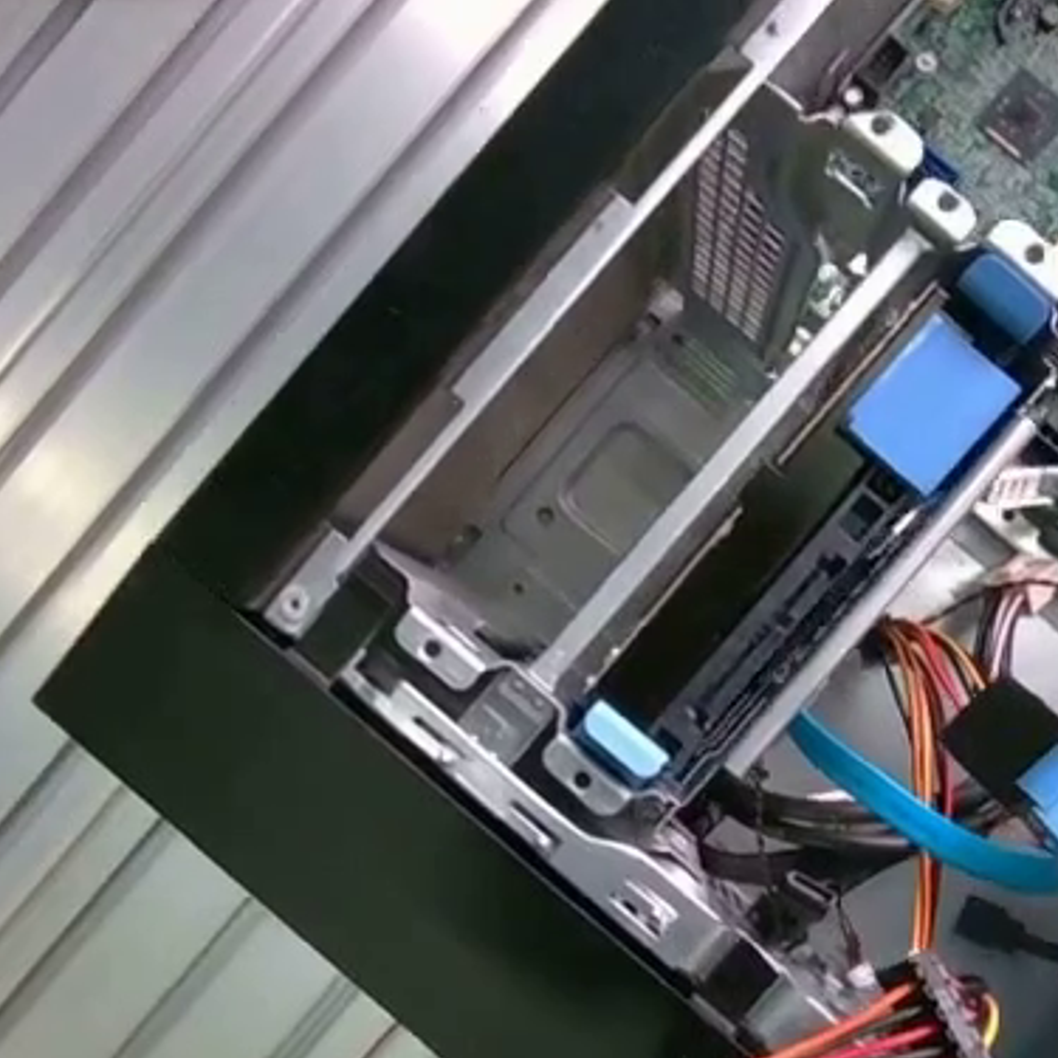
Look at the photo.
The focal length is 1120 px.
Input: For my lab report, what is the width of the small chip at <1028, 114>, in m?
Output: 0.021 meters
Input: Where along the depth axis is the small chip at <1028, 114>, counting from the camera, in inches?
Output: 13.2 inches
